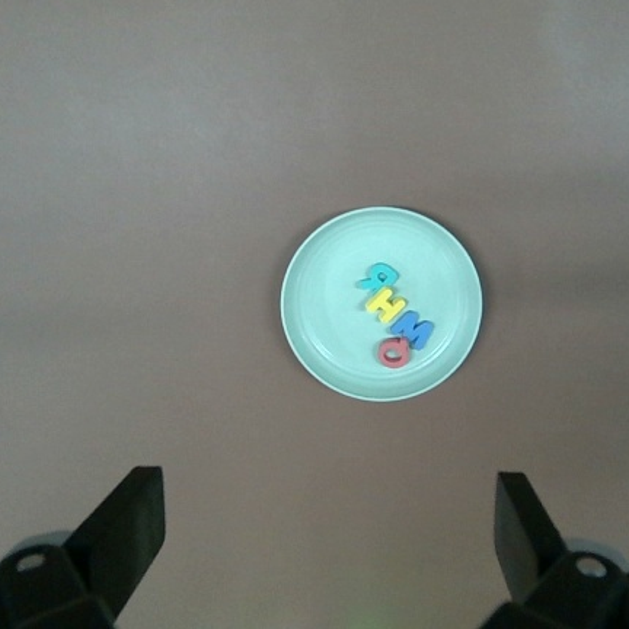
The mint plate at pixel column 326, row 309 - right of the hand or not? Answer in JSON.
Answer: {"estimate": false}
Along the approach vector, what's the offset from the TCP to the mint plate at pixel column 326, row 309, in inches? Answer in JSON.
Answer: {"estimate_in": 17}
